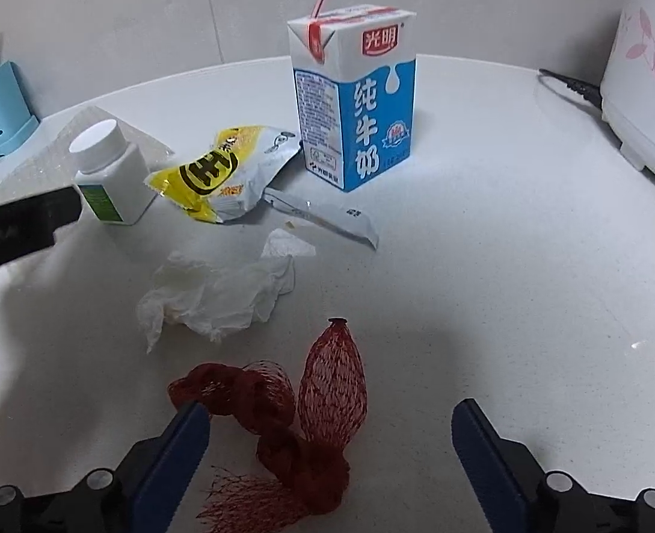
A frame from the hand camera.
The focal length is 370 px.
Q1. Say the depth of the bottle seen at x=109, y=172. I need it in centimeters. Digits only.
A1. 20.0

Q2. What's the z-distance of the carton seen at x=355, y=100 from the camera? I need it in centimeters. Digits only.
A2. 19.0

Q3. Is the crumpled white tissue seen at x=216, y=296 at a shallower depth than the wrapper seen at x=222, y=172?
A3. yes

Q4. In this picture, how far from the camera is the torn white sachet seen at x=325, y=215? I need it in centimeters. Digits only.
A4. 20.5

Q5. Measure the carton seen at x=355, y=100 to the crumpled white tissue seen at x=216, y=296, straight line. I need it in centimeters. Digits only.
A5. 12.7

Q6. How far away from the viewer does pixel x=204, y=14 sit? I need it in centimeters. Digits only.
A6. 35.4

